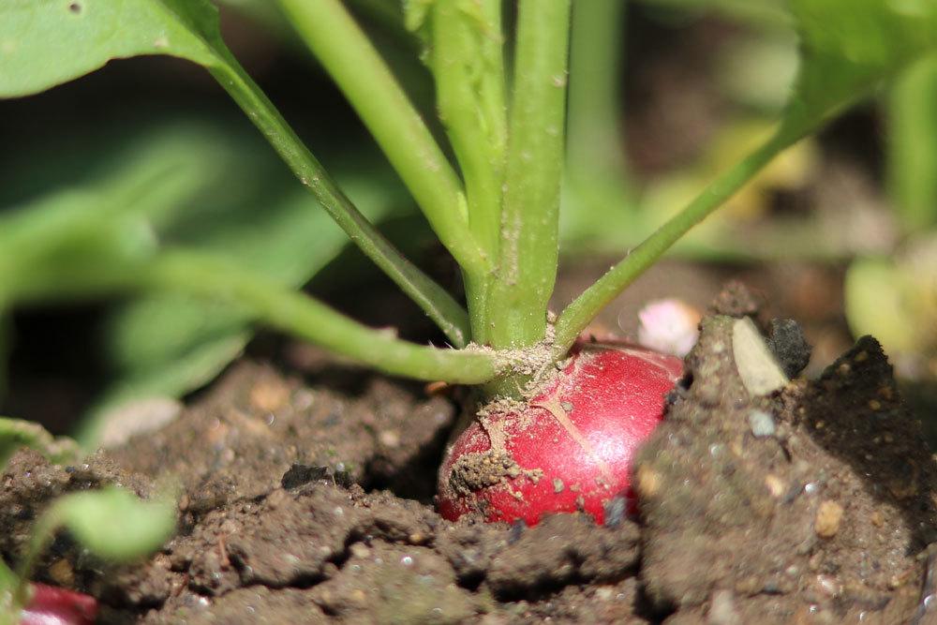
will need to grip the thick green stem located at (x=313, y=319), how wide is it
0.004 meters
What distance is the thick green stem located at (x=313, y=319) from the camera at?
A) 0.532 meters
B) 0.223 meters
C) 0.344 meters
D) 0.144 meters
D
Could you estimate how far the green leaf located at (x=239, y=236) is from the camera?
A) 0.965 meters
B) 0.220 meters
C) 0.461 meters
B
